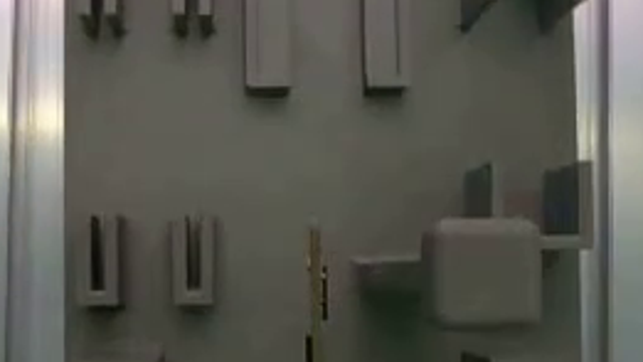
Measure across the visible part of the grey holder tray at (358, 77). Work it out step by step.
True size ≈ 20.0 cm
Edges: (67, 182), (590, 182)
Size in pixels = 590 - 67 = 523 px
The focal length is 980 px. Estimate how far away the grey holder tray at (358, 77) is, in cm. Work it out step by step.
Distance from the camera = focal length × true size / size in pixels = 980 × 20.0 / 523 = 37.5 cm
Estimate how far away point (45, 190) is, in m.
0.40
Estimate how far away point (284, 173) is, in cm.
39.1
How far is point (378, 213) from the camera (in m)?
0.39
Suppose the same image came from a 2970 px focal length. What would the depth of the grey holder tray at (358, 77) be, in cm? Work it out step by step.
Distance from the camera = focal length × true size / size in pixels = 2970 × 20.0 / 523 = 113.6 cm
